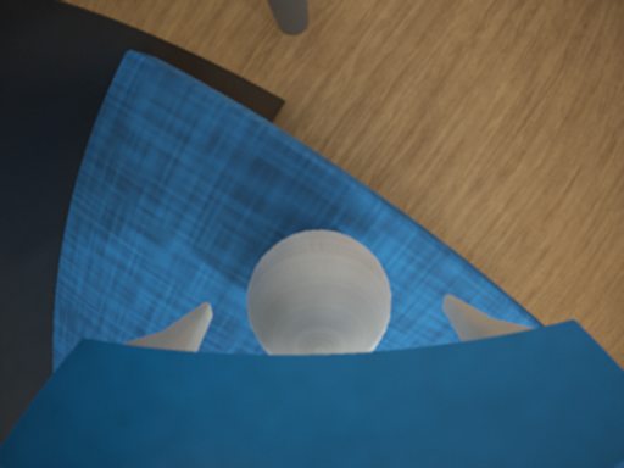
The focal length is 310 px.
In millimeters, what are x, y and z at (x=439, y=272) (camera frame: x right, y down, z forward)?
(65, 20, 148)

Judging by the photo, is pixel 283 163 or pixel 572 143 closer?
pixel 283 163

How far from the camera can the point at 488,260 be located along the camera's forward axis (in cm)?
100.0

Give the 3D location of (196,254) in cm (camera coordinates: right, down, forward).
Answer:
(-5.7, 1.0, 14.5)

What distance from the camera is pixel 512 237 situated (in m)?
0.966

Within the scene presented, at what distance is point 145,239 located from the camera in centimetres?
14.3

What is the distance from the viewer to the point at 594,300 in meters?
1.087

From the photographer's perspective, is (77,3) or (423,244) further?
(77,3)

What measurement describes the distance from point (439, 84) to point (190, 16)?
771mm

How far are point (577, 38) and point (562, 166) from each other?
20.03 inches

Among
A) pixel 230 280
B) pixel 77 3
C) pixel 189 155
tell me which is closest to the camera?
pixel 189 155

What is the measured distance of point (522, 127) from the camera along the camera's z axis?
82.3 centimetres

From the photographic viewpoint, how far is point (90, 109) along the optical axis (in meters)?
0.110

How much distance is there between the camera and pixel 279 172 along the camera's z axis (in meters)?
0.131

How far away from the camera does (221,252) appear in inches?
5.71

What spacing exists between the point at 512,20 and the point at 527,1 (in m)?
0.118

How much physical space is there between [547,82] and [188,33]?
3.867 ft
